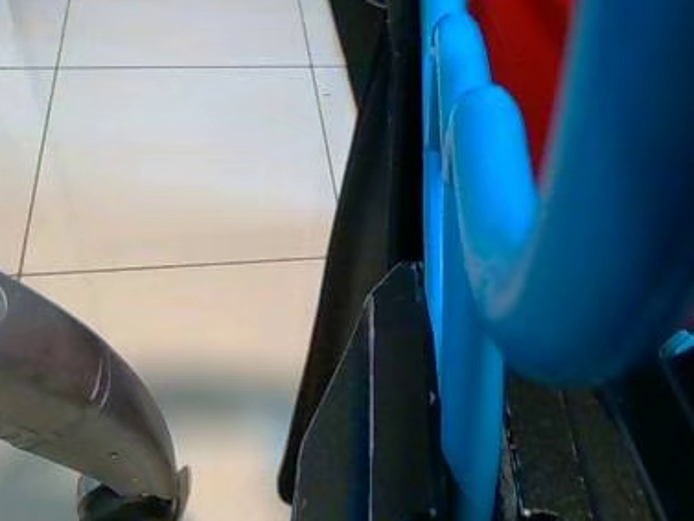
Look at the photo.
### What's the depth of the point at (393, 442) in this frame? Answer in a sentence.
The camera is 7.1cm from the point at (393, 442).

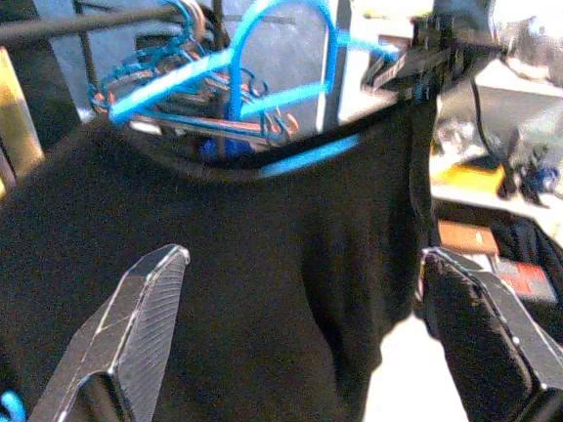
### What's the depth of the point at (553, 264) in this frame? Answer in a sentence.
The camera is 94.5cm from the point at (553, 264).

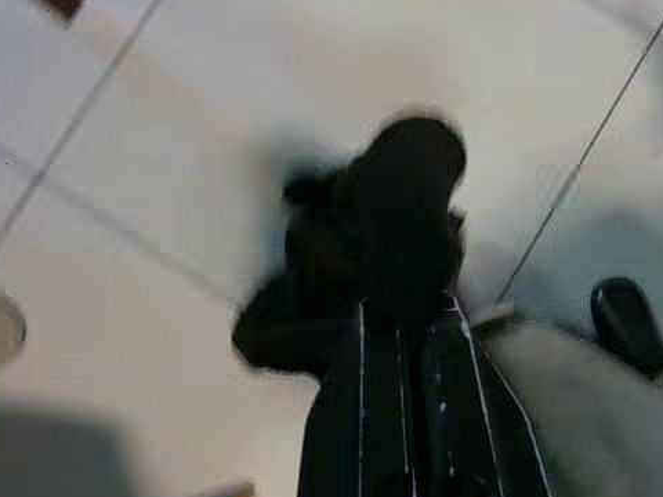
### What's the depth of the point at (8, 189) in this frame? Answer in a sentence.
The camera is 68.4cm from the point at (8, 189).

